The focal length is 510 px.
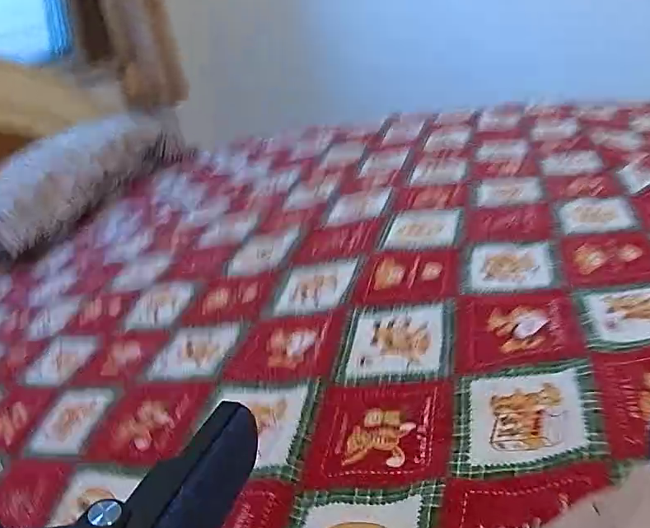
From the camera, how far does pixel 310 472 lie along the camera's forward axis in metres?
0.307

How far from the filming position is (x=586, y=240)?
1.497 ft

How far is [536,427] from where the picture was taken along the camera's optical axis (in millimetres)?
285

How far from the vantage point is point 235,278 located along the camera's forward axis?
572mm

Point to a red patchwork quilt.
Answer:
(529, 256)

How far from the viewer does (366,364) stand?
388 mm

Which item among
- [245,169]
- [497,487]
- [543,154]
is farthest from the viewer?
[245,169]

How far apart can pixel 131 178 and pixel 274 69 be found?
0.920 metres

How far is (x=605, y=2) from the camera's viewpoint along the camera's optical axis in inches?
56.18

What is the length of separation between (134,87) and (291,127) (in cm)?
63.7

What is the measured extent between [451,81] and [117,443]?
5.493 ft

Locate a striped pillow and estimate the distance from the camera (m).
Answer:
(59, 182), 0.933 m

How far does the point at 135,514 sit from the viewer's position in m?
0.075

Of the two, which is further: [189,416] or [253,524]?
[189,416]

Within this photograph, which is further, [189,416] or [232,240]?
[232,240]

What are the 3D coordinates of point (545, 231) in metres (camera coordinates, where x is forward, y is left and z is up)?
(0.495, -0.230, 0.034)

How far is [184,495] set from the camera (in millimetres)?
82

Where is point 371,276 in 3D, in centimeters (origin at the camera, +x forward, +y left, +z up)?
(50.2, -4.7, -1.2)

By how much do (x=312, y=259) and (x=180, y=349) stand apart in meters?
0.182
